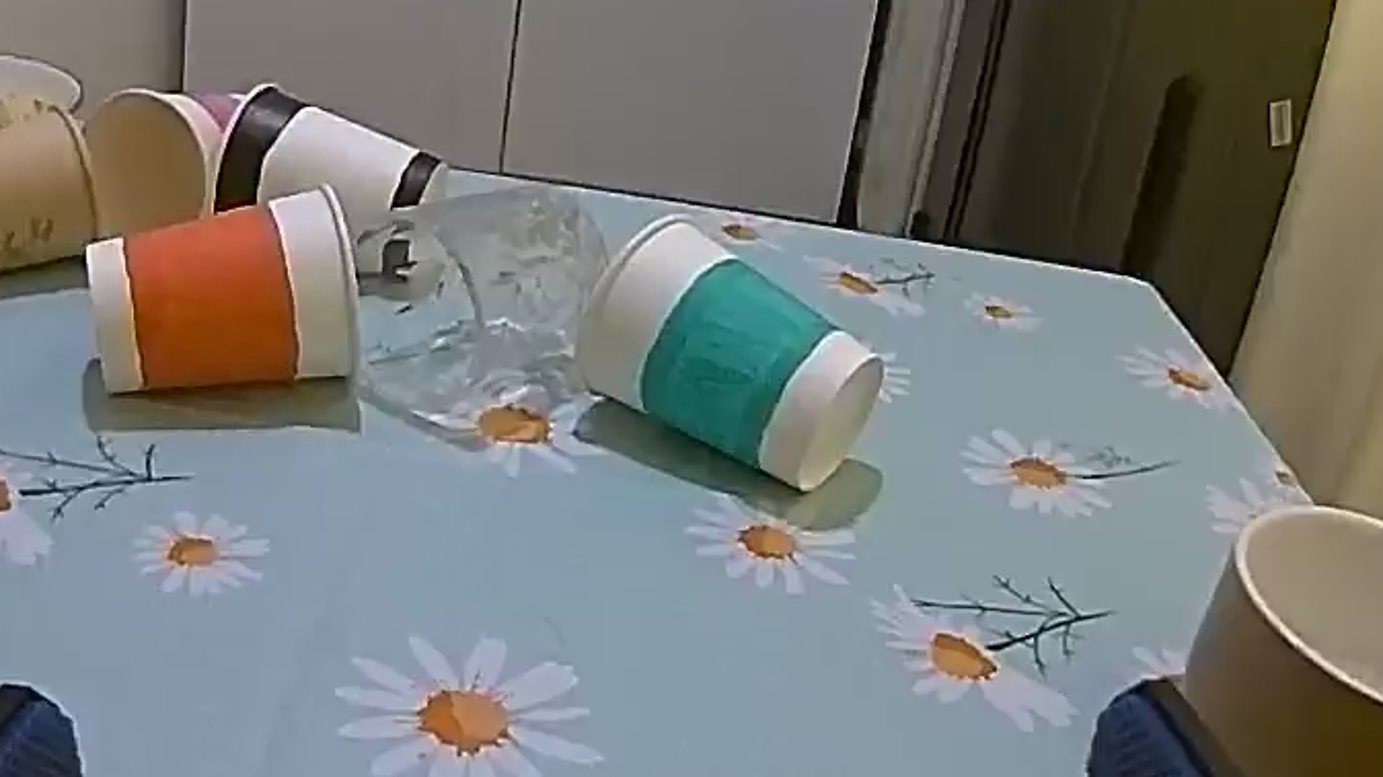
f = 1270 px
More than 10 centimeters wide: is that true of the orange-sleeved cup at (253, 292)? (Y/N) N
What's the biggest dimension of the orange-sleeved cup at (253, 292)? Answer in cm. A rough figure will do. 9
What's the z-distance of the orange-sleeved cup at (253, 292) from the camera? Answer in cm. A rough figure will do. 42
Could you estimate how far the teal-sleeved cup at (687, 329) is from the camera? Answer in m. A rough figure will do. 0.43
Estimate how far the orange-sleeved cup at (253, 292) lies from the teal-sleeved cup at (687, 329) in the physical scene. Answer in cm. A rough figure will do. 15
